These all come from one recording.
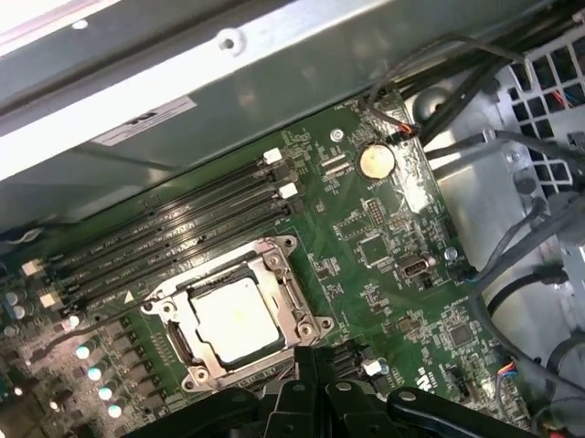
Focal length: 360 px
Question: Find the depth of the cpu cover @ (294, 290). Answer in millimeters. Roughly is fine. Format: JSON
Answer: {"estimate_mm": 216}

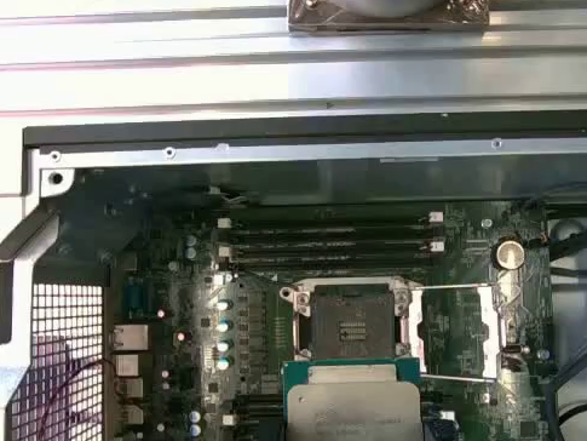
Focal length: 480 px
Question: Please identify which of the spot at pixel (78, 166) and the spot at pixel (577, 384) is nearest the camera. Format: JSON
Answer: {"estimate": "spot at pixel (78, 166)"}

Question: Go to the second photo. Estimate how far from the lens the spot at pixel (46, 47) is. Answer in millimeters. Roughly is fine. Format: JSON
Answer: {"estimate_mm": 403}

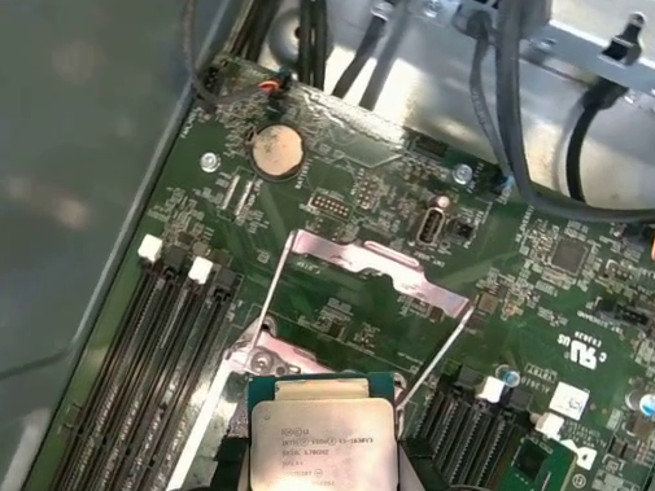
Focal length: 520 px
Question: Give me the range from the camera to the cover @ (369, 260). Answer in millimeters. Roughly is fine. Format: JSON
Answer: {"estimate_mm": 206}

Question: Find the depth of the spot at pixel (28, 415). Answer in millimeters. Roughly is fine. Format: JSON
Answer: {"estimate_mm": 178}

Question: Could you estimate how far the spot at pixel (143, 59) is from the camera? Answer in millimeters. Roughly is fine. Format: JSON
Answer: {"estimate_mm": 157}

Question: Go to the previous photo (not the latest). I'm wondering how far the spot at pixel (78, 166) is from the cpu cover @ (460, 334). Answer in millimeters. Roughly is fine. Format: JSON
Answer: {"estimate_mm": 262}

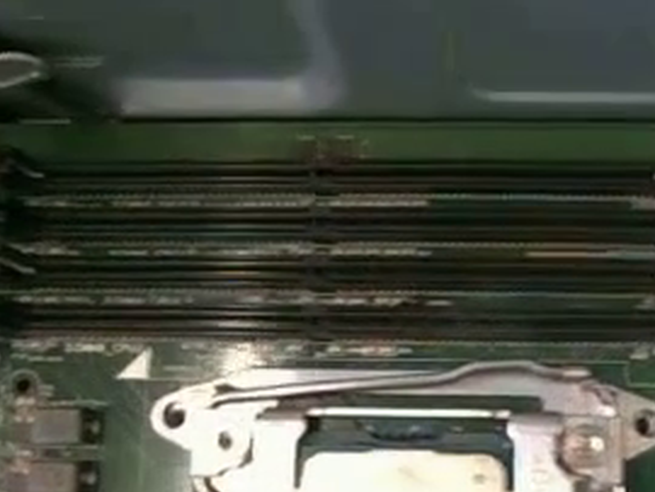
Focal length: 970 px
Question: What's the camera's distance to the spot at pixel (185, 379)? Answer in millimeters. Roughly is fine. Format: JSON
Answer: {"estimate_mm": 199}

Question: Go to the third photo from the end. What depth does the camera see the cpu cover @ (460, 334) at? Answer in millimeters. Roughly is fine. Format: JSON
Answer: {"estimate_mm": 330}

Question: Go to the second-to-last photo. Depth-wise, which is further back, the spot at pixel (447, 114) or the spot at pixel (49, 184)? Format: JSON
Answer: {"estimate": "spot at pixel (447, 114)"}

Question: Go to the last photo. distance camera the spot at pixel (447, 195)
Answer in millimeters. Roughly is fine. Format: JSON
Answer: {"estimate_mm": 198}

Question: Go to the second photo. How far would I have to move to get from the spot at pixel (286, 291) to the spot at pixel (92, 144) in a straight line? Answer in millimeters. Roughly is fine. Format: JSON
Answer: {"estimate_mm": 175}

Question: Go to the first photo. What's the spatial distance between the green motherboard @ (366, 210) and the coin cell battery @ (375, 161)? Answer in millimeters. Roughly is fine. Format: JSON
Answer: {"estimate_mm": 29}

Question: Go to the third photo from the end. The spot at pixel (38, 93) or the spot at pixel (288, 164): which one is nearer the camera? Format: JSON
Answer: {"estimate": "spot at pixel (288, 164)"}

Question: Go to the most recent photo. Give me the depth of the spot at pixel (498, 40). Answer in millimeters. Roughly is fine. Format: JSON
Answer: {"estimate_mm": 173}

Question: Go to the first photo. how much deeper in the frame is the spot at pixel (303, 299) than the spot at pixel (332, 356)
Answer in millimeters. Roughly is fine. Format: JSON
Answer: {"estimate_mm": 72}

